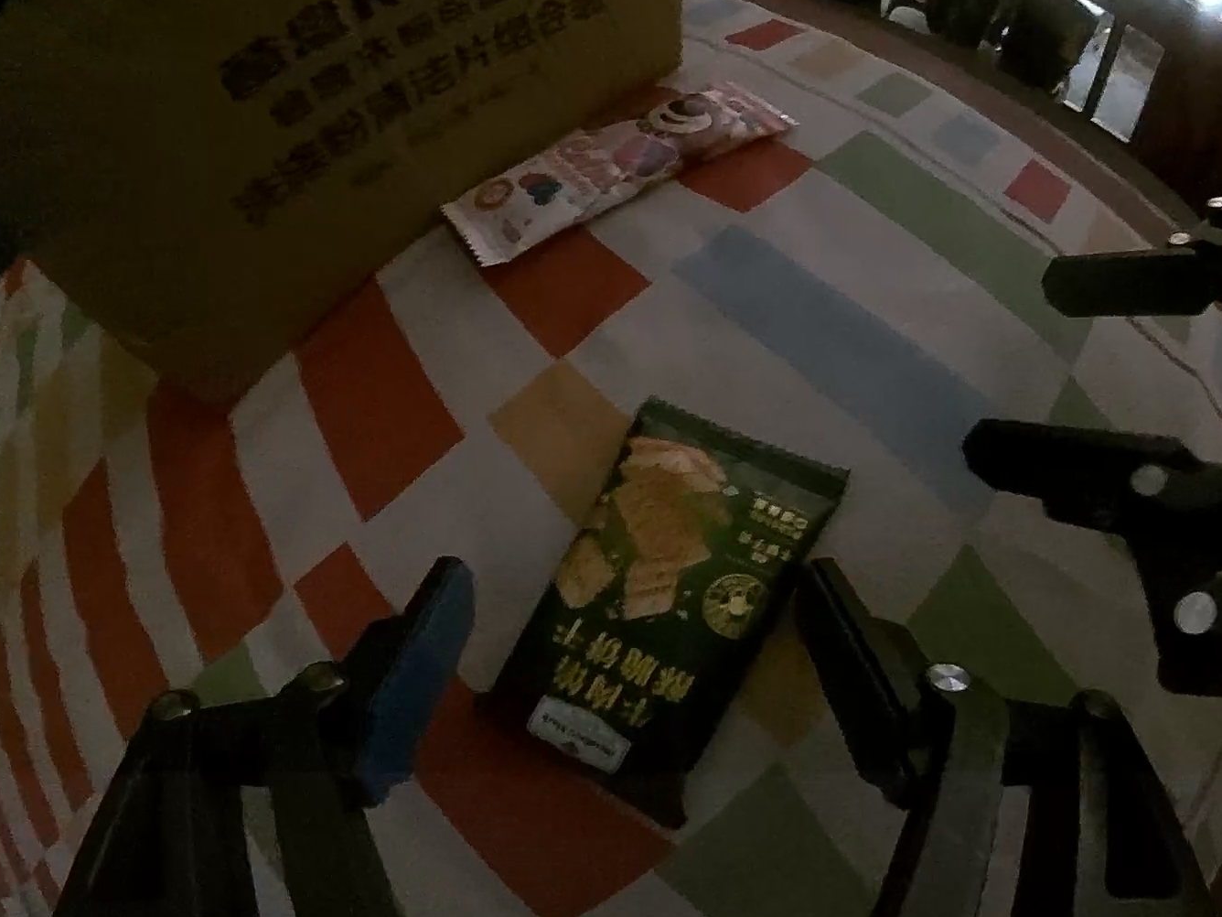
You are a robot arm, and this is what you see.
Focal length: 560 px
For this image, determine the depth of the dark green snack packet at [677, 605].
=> about 11.1 centimetres
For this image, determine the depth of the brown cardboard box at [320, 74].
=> about 10.8 centimetres
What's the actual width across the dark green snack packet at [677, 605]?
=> about 4.6 centimetres
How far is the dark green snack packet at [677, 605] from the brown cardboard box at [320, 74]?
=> about 15.5 centimetres
